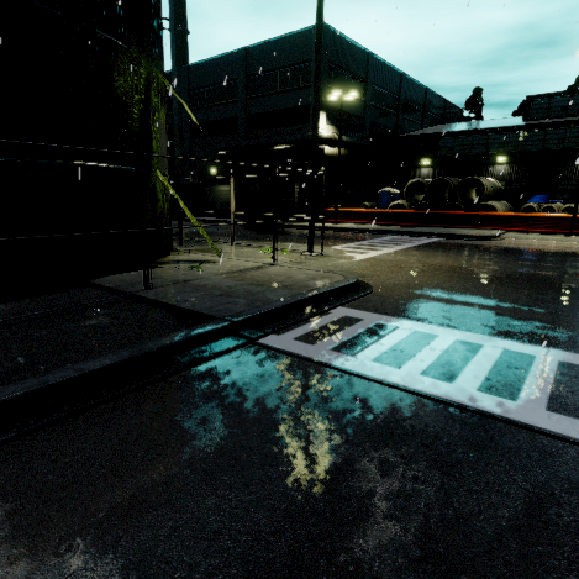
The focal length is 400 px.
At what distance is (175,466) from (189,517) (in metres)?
0.63

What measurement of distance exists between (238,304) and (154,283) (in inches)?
113

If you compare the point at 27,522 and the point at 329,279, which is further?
the point at 329,279

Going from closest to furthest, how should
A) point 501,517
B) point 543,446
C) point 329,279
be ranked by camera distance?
point 501,517, point 543,446, point 329,279

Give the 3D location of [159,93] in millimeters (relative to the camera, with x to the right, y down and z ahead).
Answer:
(-4248, -6349, 12665)

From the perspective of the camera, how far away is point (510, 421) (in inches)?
175

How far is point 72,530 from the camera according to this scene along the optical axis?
2.67 metres

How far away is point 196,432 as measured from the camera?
3.92 metres

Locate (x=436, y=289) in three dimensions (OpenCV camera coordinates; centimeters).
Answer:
(380, 2, 1075)

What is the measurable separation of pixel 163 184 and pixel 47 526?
1186 centimetres

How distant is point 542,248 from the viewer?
65.7 ft

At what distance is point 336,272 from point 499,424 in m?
7.22

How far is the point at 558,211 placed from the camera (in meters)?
28.4

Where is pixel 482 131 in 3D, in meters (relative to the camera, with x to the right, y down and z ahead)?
(15.85, -13.11, 34.91)

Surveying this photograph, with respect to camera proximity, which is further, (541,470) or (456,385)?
(456,385)

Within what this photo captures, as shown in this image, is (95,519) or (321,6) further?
(321,6)

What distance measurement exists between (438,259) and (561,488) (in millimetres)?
13238

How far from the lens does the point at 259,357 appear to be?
19.3 feet

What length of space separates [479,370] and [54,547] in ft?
17.5

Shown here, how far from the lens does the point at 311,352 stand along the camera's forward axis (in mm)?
6157

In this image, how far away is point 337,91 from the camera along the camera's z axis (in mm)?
30418

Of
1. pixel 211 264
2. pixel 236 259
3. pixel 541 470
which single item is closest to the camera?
pixel 541 470

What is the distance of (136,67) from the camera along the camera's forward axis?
424 inches
